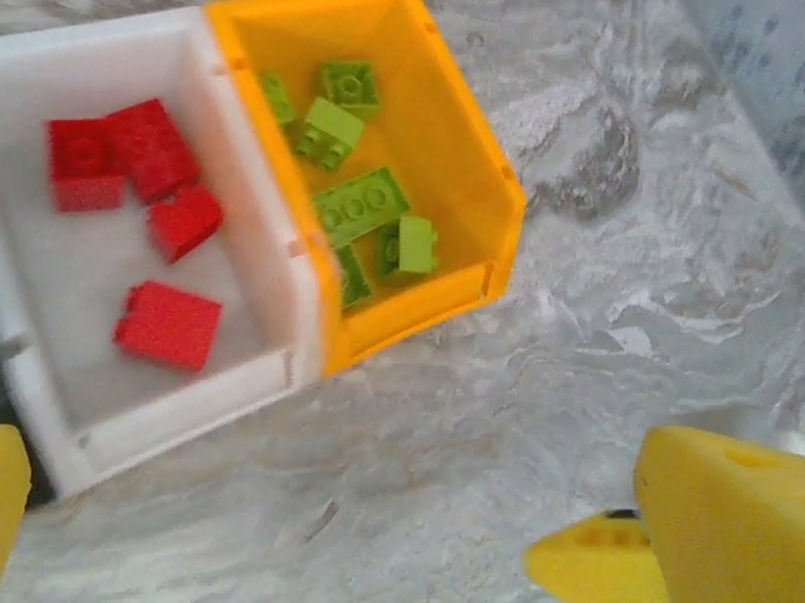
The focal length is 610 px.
Input: Looking at this photo directly, which side of the picture is the white bin at (50, 52) on, left or right?
Output: left
Input: Panning which way, right or left, would be sensible if you want the white bin at (50, 52) centred in the shot?
Output: left
